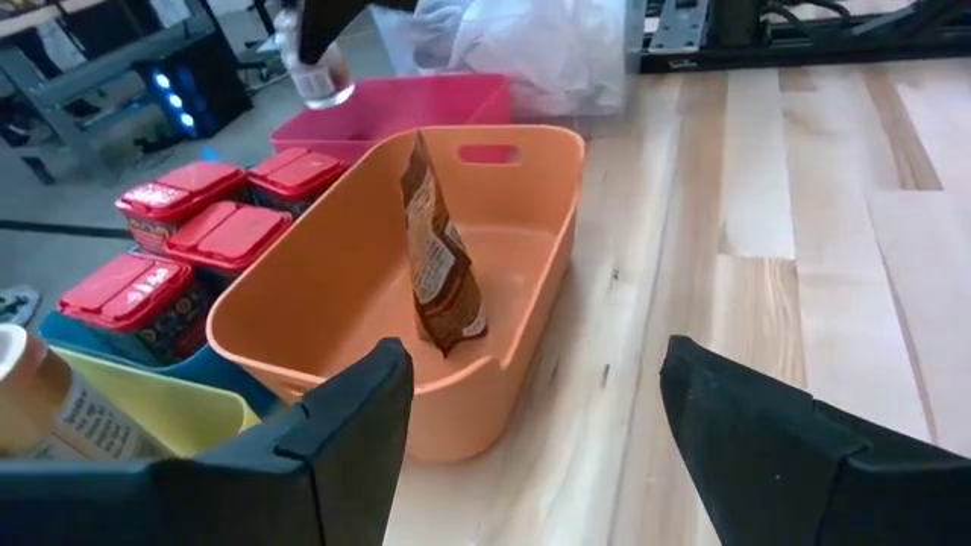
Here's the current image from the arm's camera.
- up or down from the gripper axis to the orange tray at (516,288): down
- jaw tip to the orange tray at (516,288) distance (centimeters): 22.9
